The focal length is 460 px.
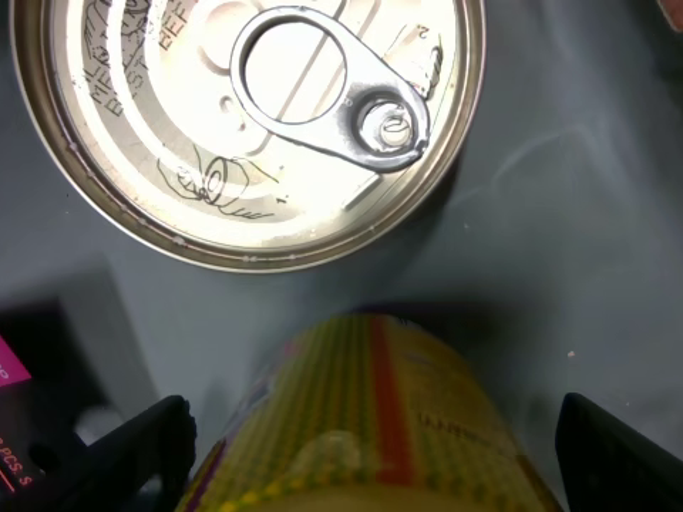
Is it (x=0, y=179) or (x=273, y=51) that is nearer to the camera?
(x=273, y=51)

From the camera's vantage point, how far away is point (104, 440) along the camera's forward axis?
7.6 centimetres

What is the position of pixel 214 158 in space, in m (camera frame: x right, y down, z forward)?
(-0.022, -0.017, 0.083)

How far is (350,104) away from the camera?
0.079 m

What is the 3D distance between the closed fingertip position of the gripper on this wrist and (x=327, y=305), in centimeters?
3.1

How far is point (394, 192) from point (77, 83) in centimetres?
5.7

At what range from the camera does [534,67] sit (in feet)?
0.341

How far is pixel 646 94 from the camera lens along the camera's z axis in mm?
98

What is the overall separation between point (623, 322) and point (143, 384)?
0.399 feet

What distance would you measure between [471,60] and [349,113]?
0.074 feet

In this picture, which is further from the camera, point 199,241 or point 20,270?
point 20,270

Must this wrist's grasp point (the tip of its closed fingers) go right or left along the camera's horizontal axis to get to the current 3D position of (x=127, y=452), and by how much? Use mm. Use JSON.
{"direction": "left", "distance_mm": 40}

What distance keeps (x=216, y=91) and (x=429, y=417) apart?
64 millimetres

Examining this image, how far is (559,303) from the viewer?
0.365 feet

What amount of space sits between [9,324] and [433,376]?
0.339 feet

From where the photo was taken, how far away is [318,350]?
9.4 cm

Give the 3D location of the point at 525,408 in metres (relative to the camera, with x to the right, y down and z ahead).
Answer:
(0.047, 0.039, 0.115)

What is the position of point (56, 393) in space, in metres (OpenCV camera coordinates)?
(-0.071, 0.034, 0.119)

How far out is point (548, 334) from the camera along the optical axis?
0.112m

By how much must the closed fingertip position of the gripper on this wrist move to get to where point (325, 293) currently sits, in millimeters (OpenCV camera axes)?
(-10, -25, 19)

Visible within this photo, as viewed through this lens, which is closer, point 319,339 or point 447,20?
point 447,20

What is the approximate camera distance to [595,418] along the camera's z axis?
77 millimetres

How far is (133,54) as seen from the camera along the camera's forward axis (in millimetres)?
81

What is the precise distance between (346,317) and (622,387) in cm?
7.3

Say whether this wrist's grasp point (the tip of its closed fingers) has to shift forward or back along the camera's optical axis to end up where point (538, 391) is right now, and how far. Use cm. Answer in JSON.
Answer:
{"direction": "forward", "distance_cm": 1.9}
